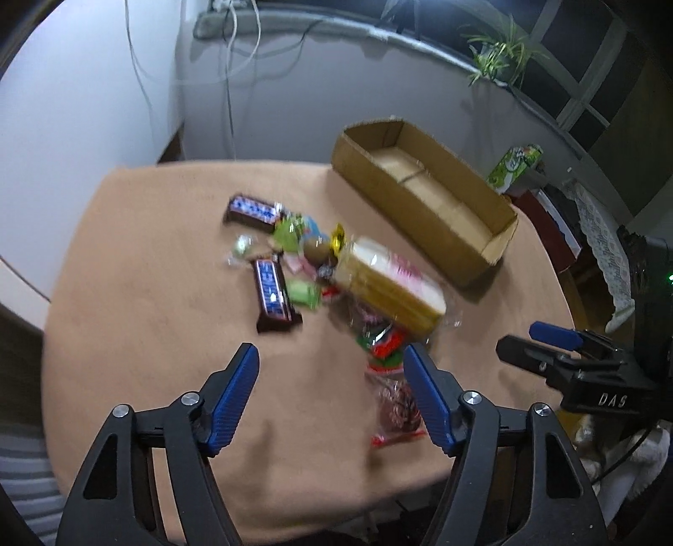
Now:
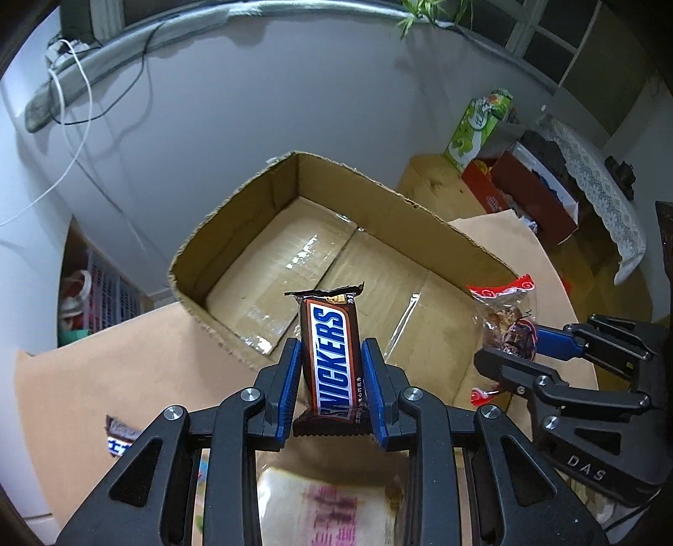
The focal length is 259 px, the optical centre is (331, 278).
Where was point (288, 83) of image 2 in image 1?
[388, 93]
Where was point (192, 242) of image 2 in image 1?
[353, 127]
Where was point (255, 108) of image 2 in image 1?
[360, 101]
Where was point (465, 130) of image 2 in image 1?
[501, 171]
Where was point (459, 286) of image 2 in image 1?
[477, 215]
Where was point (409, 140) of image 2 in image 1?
hidden
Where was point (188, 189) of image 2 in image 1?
[287, 141]
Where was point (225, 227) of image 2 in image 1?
[364, 133]
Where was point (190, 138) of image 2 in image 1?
[308, 103]
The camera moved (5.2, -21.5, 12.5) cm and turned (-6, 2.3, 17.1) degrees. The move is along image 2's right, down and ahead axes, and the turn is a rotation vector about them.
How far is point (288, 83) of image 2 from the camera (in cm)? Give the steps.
In image 1: (388, 93)
Lens distortion: too large to triangulate
Depth by eye ≈ 39.1 cm
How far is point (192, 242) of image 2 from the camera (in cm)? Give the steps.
In image 1: (353, 127)
Lens distortion: too large to triangulate
Depth by eye ≈ 16.8 cm
